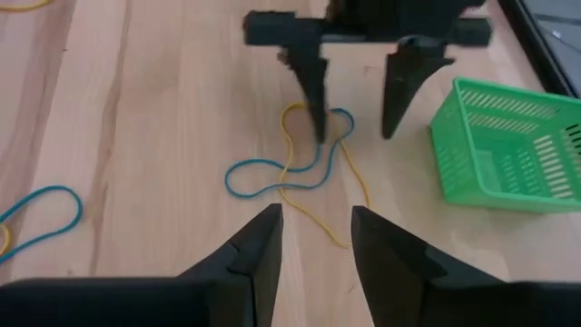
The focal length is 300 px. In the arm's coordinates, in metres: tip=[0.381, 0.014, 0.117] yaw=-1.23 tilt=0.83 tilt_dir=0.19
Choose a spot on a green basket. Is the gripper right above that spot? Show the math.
Green basket: at (507, 128)
Going straight down, the gripper lands at: (278, 262)
Gap right in the image ~ 0.243 m
Gap up in the image ~ 0.143 m
Image right, in the arm's axes = (cos(yaw), sin(yaw)) = (cos(-1.23), sin(-1.23)) = (0.334, -0.942)
Image up, in the arm's axes = (-sin(yaw), cos(yaw)) = (0.942, 0.334)
Move = gap right * image right + gap up * image up = 0.243 * (0.334, -0.942) + 0.143 * (0.942, 0.334) = (0.216, -0.181) m
New position = tip + move = (0.381, 0.014) + (0.216, -0.181) = (0.597, -0.167) m
Distance to move = sqrt(0.216**2 + (-0.181)**2) = 0.282 m
Lined up (within 0.02 m)? 0.282 >= 0.02, so no
